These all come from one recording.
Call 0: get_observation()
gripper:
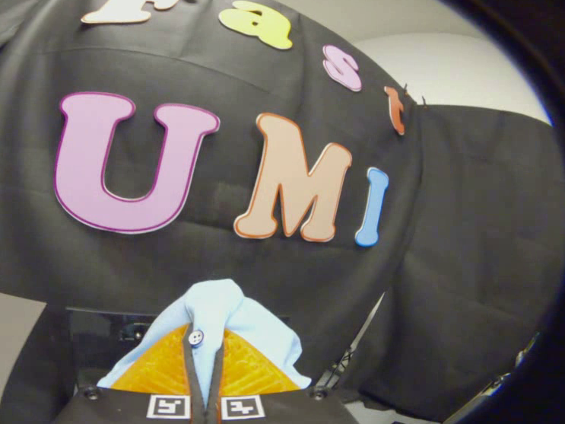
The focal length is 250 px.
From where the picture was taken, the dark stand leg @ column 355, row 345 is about 1024 millimetres away.
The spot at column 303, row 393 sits 64 millimetres from the camera.
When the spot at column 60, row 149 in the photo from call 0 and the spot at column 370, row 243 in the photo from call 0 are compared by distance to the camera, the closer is the spot at column 60, row 149 in the photo from call 0.
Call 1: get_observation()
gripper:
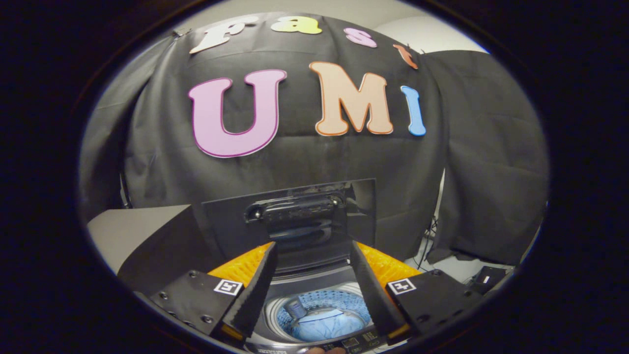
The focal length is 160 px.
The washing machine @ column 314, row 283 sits 300 millimetres from the camera.
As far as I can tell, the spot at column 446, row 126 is 657 millimetres from the camera.
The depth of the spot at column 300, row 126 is 434 millimetres.
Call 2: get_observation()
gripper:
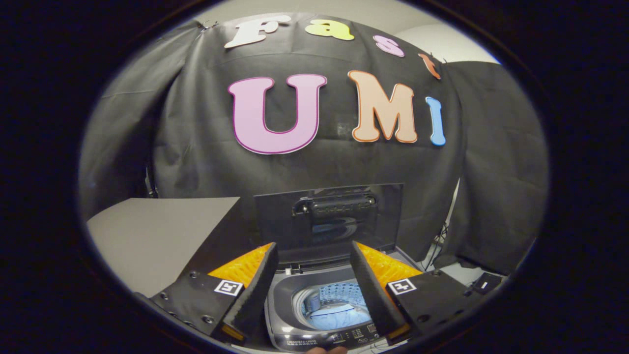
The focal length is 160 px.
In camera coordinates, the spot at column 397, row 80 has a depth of 466 millimetres.
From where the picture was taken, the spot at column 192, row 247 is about 119 millimetres away.
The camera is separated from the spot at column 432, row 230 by 728 millimetres.
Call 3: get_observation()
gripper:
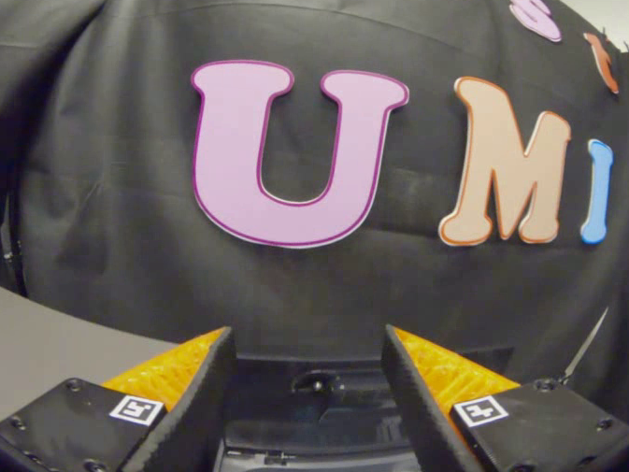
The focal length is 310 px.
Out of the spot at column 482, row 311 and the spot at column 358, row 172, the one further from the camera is the spot at column 482, row 311.
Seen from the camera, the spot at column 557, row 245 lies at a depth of 483 millimetres.
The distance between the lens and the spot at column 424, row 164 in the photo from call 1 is 633 millimetres.
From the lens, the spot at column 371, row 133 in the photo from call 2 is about 491 millimetres away.
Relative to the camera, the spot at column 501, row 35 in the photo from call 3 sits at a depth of 377 millimetres.
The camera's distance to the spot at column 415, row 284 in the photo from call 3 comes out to 464 millimetres.
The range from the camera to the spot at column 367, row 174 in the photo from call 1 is 543 millimetres.
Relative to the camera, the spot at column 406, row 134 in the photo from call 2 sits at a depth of 525 millimetres.
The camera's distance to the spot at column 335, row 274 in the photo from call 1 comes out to 311 millimetres.
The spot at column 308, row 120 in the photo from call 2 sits 451 millimetres from the camera.
